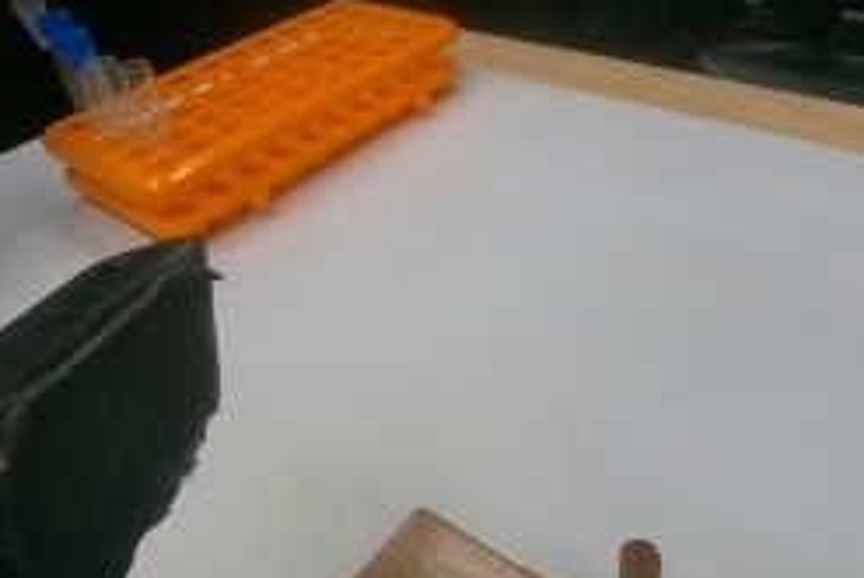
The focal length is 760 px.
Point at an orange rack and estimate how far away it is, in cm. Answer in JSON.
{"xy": [264, 110], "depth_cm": 43.6}
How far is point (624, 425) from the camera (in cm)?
28.8
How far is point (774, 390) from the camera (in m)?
0.295
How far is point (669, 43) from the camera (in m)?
1.871
